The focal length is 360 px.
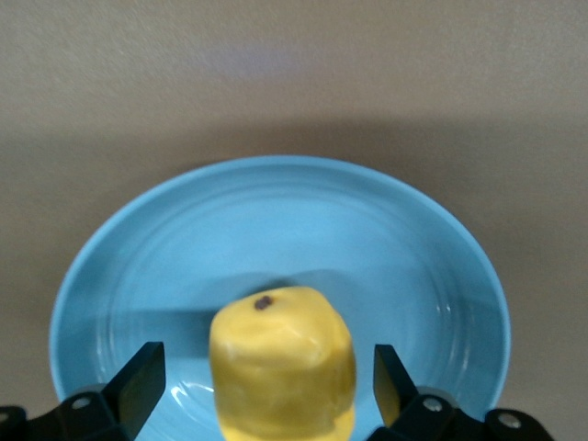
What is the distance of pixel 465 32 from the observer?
13.7cm

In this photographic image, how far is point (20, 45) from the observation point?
0.132 metres

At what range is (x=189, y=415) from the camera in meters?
0.182

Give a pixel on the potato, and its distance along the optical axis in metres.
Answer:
[283,363], 0.136 metres

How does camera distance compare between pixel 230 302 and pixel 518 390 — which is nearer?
pixel 230 302

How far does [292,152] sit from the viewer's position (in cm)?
14.9

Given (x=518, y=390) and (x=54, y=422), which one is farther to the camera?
(x=518, y=390)

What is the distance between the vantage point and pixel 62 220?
0.154 metres

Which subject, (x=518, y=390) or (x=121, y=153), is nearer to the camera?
(x=121, y=153)

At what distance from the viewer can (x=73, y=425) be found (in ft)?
0.317

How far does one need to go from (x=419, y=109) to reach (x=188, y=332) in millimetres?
143

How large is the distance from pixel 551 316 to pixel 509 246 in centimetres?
4.9

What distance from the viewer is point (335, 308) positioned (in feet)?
0.546

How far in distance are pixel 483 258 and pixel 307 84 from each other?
0.098m

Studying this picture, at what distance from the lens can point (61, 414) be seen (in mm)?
101

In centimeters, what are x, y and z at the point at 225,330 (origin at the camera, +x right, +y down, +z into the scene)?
(-2.8, 4.4, 14.3)

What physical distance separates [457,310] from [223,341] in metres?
0.105

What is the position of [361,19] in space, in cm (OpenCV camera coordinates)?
(2.5, -7.7, 13.4)
